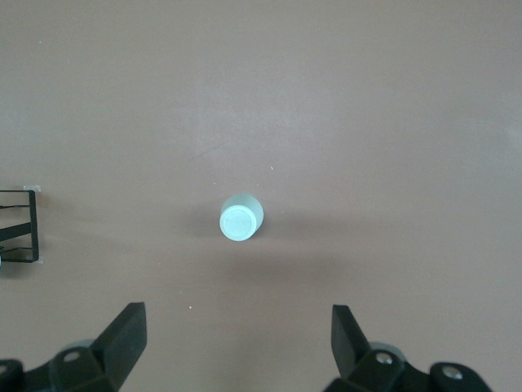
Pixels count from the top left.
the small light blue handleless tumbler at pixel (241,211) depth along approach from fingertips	32 centimetres
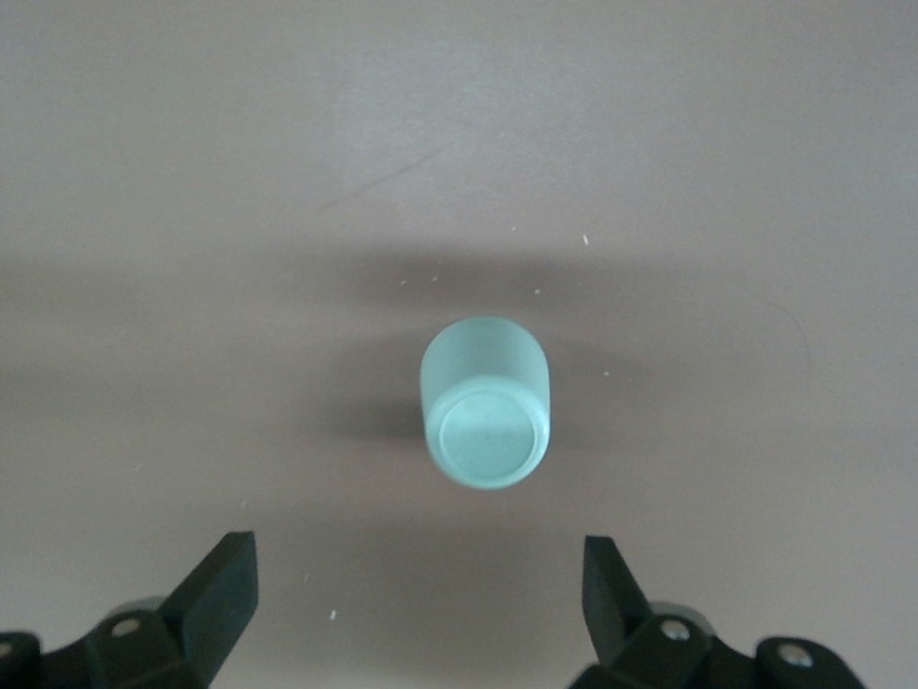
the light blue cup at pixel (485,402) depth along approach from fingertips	9 centimetres
